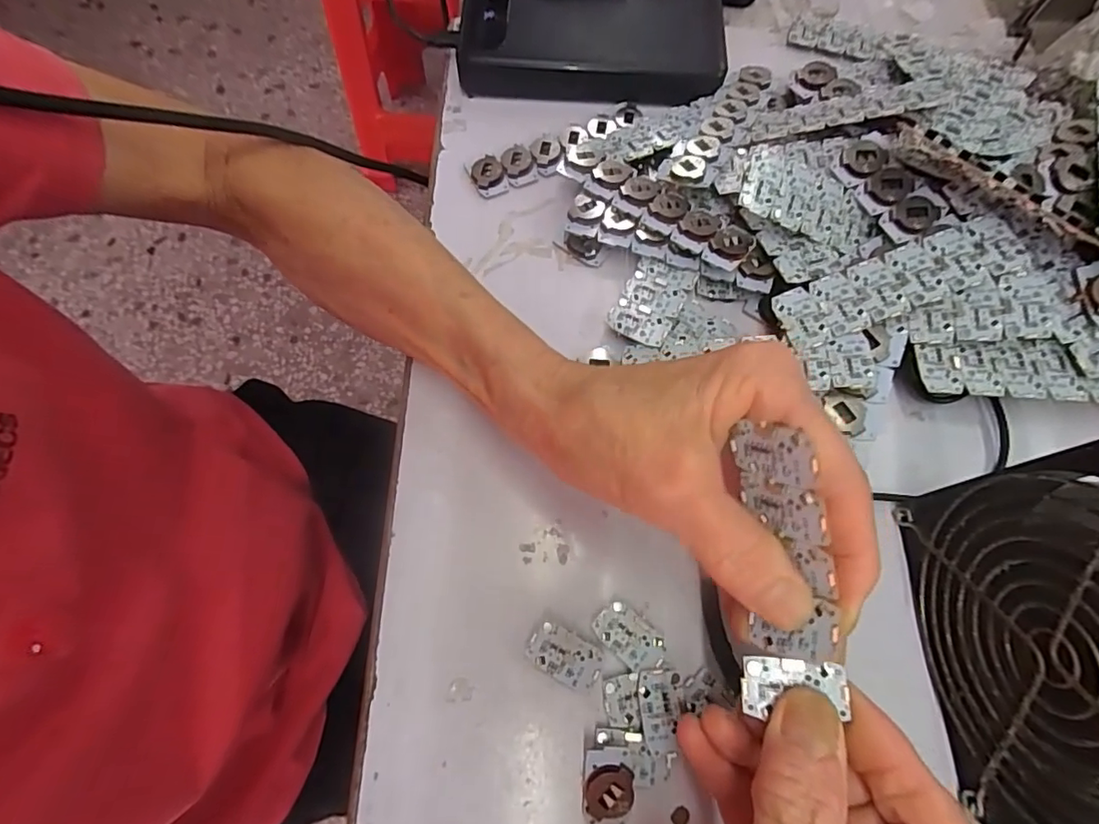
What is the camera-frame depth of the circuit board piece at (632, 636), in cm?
21.7
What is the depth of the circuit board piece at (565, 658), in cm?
21.6
